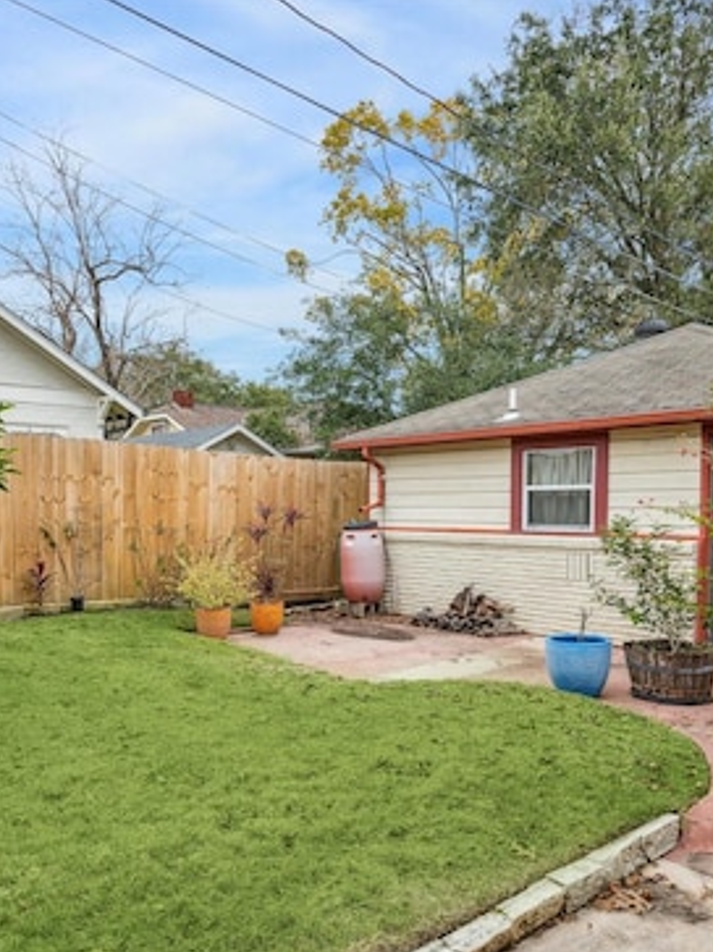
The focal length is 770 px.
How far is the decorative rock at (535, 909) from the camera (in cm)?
269.5
